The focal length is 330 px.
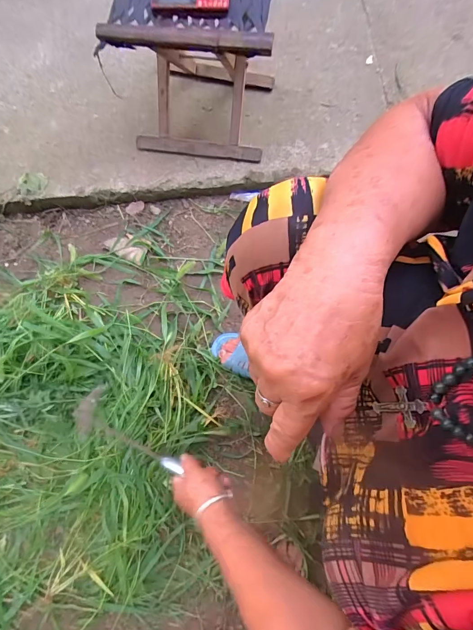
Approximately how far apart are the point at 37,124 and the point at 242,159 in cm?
53.6

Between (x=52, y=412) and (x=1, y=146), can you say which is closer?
(x=52, y=412)

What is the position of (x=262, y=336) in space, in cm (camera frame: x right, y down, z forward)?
(1.5, 1.5, 21.5)

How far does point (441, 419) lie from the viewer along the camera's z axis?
0.689ft

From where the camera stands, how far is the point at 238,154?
78.8cm

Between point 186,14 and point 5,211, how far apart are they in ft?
1.877

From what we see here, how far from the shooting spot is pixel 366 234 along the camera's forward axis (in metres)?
0.214

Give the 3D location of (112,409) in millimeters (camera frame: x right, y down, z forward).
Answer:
(-242, 186, 623)

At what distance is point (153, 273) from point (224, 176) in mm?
282

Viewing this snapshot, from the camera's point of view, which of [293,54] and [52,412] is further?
[293,54]

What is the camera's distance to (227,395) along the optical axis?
0.658 m

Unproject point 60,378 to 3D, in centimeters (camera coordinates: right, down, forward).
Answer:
(-34.4, 12.5, 62.2)

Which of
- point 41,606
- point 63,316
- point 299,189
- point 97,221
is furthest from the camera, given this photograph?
point 97,221

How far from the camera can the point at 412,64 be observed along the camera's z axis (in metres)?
0.901

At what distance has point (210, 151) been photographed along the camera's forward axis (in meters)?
0.806

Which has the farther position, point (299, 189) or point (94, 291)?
point (94, 291)

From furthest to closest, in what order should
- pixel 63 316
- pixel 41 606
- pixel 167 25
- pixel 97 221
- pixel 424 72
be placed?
pixel 424 72
pixel 97 221
pixel 63 316
pixel 167 25
pixel 41 606

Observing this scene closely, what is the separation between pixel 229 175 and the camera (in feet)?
2.607

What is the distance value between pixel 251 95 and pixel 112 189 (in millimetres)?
426

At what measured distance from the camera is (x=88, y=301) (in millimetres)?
727

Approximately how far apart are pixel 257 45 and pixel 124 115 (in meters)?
0.436

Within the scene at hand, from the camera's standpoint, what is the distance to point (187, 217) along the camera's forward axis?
0.801m

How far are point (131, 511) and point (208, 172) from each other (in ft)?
2.390
